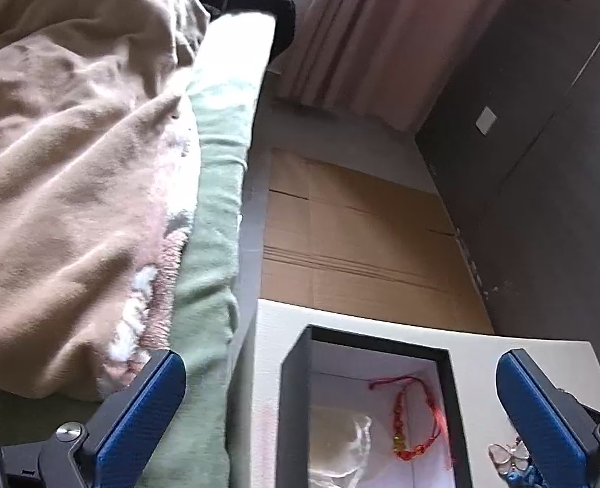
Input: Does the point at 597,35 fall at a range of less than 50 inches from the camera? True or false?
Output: true
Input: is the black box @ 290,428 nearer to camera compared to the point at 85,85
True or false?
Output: true
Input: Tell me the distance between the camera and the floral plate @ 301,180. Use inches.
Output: no floral plate in view
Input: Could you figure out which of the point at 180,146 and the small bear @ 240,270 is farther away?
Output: no small bear visible
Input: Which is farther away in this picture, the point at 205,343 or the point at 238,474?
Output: point at 205,343
